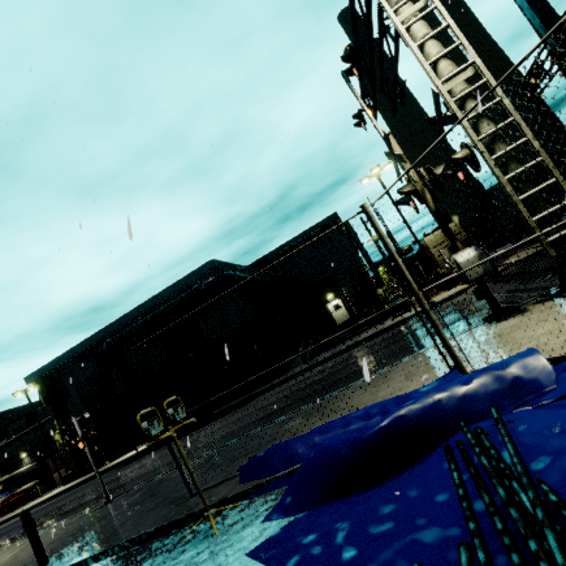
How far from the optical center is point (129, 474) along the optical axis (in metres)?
20.2

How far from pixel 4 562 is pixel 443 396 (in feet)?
43.0

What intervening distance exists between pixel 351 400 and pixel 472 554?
21.9 feet

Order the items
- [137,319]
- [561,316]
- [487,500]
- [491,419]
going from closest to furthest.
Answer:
1. [487,500]
2. [491,419]
3. [561,316]
4. [137,319]

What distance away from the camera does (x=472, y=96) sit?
9117mm

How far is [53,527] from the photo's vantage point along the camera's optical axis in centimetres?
1271

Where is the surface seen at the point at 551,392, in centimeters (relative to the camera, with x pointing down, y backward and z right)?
(114, -451, 270)

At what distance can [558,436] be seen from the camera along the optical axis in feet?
11.0

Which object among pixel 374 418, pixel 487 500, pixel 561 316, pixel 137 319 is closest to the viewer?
pixel 487 500

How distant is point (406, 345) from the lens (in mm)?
15563

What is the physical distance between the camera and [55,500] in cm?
2872

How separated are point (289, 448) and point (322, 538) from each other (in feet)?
9.11

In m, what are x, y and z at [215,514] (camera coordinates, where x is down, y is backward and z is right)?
(3.64, -6.30, -1.09)

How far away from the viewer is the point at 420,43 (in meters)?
9.09

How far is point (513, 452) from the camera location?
3.19m

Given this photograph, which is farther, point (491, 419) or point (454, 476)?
point (491, 419)

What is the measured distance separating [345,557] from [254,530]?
2.02 m

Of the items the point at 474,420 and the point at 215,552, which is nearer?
the point at 474,420

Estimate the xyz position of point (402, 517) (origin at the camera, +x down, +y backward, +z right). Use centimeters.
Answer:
(197, -353, 98)

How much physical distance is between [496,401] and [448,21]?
311 inches

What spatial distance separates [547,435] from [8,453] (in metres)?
62.7

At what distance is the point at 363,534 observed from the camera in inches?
139
